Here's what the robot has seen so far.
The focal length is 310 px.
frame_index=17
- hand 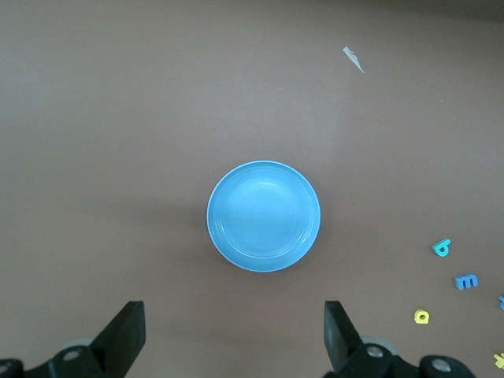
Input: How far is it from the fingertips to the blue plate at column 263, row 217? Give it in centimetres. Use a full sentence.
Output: The gap from the gripper tips to the blue plate at column 263, row 217 is around 38.7 centimeters.
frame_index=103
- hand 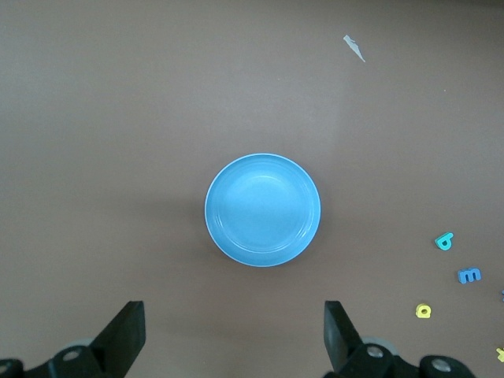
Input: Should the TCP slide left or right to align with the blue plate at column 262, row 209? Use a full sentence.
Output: In the photo, the blue plate at column 262, row 209 is found to the right of the gripper.
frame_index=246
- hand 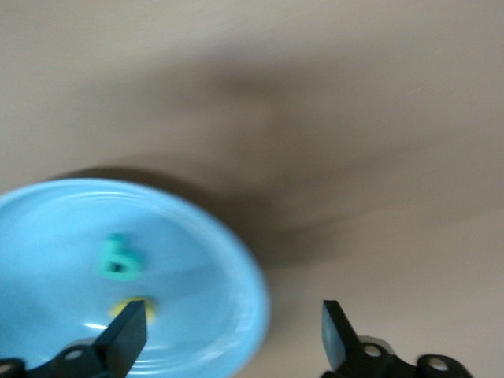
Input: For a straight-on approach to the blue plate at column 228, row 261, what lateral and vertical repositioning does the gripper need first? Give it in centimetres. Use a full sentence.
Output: Along its own axes, the gripper should go toward the blue plate at column 228, row 261 by 0.6 centimeters left and 1.4 centimeters up.
